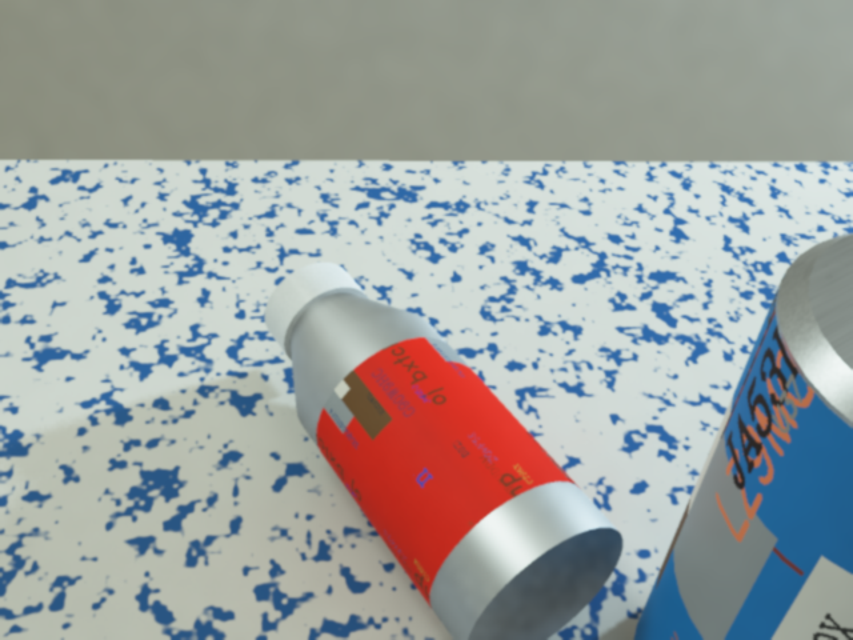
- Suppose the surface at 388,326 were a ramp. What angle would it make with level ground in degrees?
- 6°
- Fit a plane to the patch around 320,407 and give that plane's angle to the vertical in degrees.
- 22°
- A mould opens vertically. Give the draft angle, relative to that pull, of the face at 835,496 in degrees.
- 0°
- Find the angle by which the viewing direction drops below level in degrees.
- 42°
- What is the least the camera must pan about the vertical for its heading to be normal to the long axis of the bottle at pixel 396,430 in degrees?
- 57°
